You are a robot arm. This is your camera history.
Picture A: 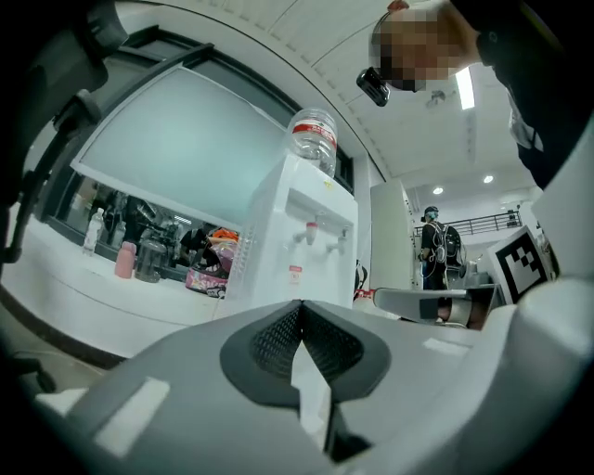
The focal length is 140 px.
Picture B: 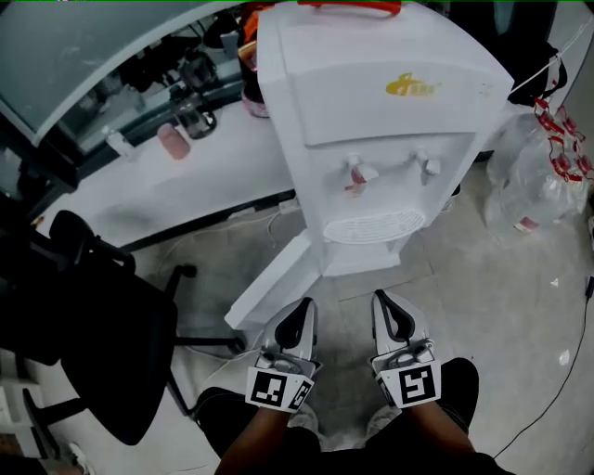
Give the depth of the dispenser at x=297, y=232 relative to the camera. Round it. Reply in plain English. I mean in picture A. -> It's about 0.3m away.
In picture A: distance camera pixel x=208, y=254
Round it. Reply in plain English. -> 0.7m from the camera.
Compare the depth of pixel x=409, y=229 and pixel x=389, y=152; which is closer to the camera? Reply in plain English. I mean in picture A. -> Pixel x=409, y=229 is the nearer one.
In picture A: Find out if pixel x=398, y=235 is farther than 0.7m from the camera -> Yes.
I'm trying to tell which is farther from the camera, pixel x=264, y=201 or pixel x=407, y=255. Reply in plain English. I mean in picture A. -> I think pixel x=407, y=255.
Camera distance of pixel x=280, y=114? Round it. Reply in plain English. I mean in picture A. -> Looks like 1.3m.
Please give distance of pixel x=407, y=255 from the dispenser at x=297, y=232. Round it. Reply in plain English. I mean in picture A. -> Somewhere around 1.4m.
